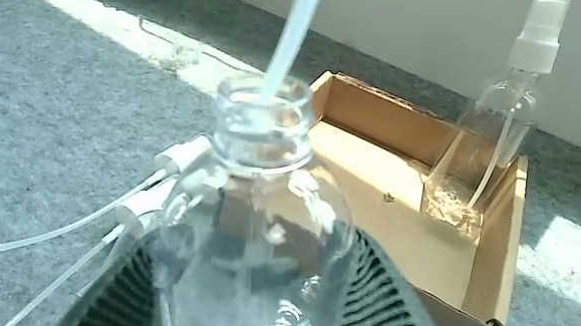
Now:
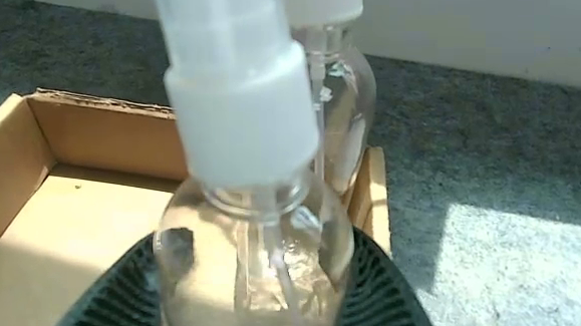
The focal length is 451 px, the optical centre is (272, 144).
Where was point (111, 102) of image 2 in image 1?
[376, 90]
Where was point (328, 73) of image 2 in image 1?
[523, 96]
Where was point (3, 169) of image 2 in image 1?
[314, 106]
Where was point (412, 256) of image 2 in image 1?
[525, 229]
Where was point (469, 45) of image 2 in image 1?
out of view
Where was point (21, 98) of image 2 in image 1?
[331, 75]
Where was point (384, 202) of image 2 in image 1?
[524, 179]
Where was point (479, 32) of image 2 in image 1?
out of view
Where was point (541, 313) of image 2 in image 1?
out of view
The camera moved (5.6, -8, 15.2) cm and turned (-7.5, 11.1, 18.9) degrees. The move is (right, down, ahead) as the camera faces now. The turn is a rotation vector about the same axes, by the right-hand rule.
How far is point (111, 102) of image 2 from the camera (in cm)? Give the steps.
Match in image 1: (376, 90)
Lens distortion: small
Corrected for the turn = (376, 90) rotated by (7.5, -11.1, -18.9) degrees = (257, 14)
Parallax in x = 257 - 111 = 146 px
Pixels from centre = 257 - 272 = -15 px
Depth = (focal length × move right - pixels from centre × move ahead) / parallax = (451 × 5.6 - (-15) × 15.2) / 146 = (2525.6 - (-228)) / 146 = 2753.6 / 146 = 18.9 cm
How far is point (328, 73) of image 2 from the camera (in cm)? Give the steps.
Match in image 1: (523, 96)
Lens distortion: small
Corrected for the turn = (523, 96) rotated by (7.5, -11.1, -18.9) degrees = (390, -20)
Parallax in y = -20 - 73 = -93 px
Pixels from centre = -20 - 144 = -164 px
Depth = (focal length × move down - pixels from centre × move ahead) / parallax = (451 × (-8) - (-164) × 15.2) / (-93) = (-3608 - (-2492.8)) / (-93) = -1115.2 / (-93) = 12.0 cm
